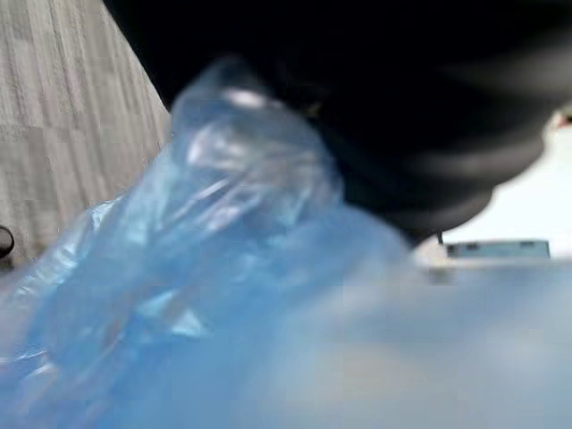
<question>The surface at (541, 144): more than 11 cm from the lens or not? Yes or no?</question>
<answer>no</answer>
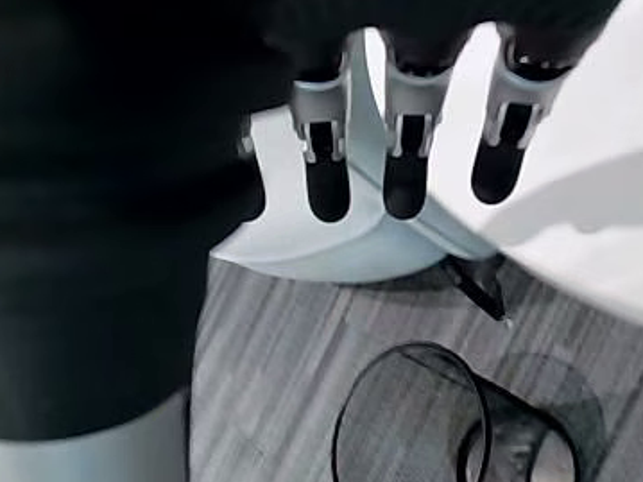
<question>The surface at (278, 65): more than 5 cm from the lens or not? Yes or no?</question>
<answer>yes</answer>
